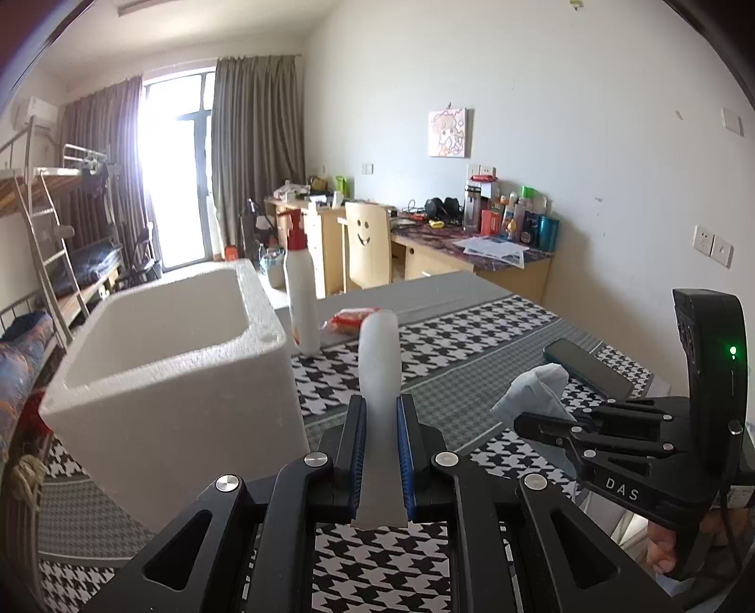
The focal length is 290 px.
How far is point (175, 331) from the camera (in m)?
0.235
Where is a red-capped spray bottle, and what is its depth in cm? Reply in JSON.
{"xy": [297, 262], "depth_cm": 34.4}
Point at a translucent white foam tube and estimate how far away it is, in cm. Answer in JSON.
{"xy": [381, 501], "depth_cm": 10.7}
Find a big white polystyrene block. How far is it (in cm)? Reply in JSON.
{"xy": [171, 392], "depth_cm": 11.4}
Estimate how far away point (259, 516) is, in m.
0.064
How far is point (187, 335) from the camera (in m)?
0.244
